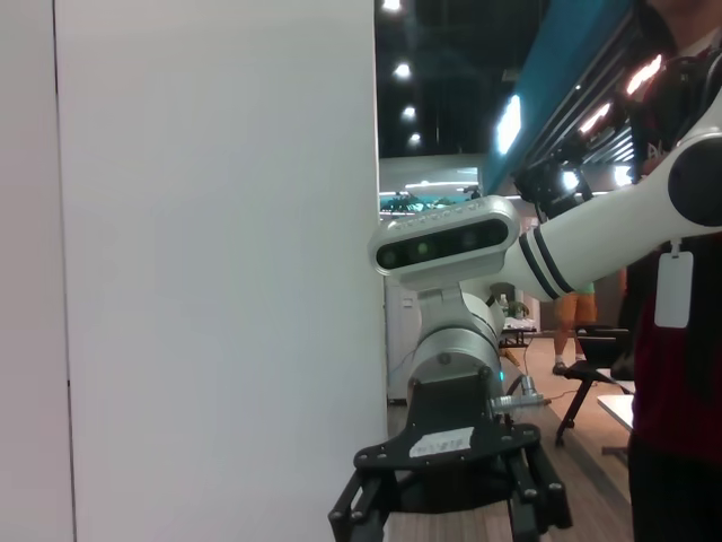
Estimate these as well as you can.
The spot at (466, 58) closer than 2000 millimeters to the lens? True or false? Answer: false
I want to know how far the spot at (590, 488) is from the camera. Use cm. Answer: 273.9 centimeters
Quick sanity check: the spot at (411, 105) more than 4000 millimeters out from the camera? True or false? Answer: true
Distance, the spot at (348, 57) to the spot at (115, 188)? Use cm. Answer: 31.4 centimeters
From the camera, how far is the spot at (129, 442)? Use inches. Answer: 33.2 inches
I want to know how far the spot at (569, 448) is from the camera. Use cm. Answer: 324.9 centimeters
